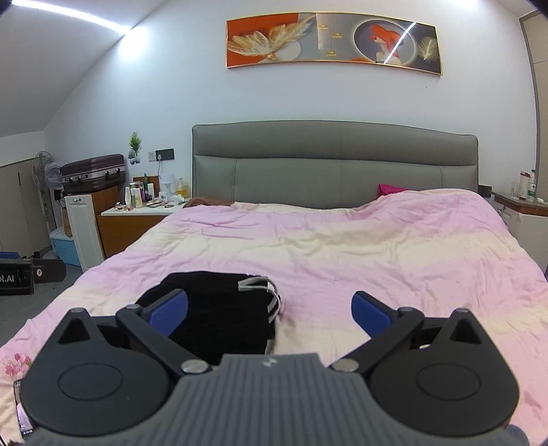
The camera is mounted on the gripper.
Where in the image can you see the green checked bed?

Not in this picture

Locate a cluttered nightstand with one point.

137,214

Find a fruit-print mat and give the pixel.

Not in frame

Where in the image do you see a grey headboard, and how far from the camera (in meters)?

334,164, 1.39m

